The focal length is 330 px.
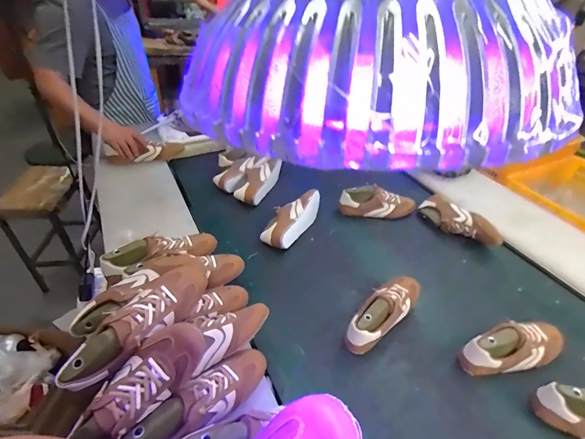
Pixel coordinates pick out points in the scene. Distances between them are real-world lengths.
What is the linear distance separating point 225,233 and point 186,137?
654mm

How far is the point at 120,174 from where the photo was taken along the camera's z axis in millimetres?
1215

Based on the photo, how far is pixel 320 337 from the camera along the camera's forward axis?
779mm

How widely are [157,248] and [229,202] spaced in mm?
415

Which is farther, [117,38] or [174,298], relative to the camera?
[117,38]

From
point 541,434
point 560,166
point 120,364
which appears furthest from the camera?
point 560,166

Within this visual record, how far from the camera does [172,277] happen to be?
59.9cm

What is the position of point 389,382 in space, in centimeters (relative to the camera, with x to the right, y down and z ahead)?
(20.2, 33.9, 68.5)

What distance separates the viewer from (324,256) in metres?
0.964

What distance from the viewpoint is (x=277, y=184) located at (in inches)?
47.94

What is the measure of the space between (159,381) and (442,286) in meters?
0.725

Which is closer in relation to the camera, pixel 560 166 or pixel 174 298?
pixel 174 298

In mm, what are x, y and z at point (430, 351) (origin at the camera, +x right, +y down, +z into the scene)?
(310, 297, 740)

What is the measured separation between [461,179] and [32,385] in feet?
5.518

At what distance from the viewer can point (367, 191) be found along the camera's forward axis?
109.8cm

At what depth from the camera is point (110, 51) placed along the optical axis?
1298 millimetres

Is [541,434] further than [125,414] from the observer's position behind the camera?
Yes

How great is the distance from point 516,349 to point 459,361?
0.115 m

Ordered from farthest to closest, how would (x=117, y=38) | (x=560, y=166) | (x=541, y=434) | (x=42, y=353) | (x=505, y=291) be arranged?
1. (x=560, y=166)
2. (x=117, y=38)
3. (x=42, y=353)
4. (x=505, y=291)
5. (x=541, y=434)

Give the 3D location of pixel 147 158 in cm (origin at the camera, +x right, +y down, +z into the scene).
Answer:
(-54.6, -22.9, 123.4)

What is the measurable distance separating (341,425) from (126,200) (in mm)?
1196

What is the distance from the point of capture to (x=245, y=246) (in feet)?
3.223

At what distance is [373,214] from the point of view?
111.6 centimetres
